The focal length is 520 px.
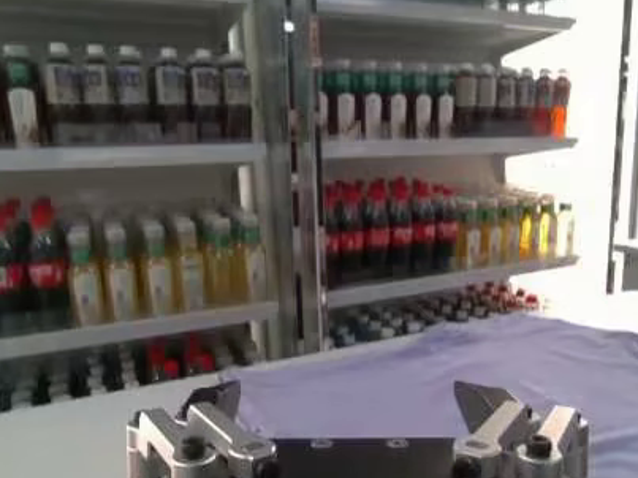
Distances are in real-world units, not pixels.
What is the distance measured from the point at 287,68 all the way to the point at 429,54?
0.818 metres

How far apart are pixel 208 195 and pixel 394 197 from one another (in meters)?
0.518

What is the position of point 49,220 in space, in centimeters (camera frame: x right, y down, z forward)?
(-55.2, -3.7, 106.7)

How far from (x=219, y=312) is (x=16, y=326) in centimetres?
39.8

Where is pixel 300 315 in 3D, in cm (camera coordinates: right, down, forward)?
(-4.2, 17.1, 115.4)

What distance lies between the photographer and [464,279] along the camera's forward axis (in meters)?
1.415

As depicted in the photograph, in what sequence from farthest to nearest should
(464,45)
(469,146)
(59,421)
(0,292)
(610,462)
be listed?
(464,45)
(469,146)
(0,292)
(59,421)
(610,462)

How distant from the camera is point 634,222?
2.705 m

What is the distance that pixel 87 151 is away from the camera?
101.9cm

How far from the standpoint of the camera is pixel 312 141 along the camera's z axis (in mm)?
1098

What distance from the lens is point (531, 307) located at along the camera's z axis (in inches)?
61.71

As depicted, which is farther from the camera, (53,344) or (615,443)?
(53,344)

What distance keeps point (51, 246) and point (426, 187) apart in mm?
971

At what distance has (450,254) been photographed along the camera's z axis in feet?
4.669

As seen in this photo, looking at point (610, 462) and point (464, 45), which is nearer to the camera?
point (610, 462)

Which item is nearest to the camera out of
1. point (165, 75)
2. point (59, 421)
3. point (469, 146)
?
point (59, 421)

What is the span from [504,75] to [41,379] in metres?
1.419

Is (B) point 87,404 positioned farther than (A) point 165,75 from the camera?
No

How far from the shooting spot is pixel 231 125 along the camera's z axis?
119.3 centimetres

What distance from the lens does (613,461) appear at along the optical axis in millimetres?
433

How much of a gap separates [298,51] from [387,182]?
22.66 inches

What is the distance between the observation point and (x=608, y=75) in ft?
7.471

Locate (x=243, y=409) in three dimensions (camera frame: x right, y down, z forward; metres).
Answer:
(-0.081, 0.181, 0.546)
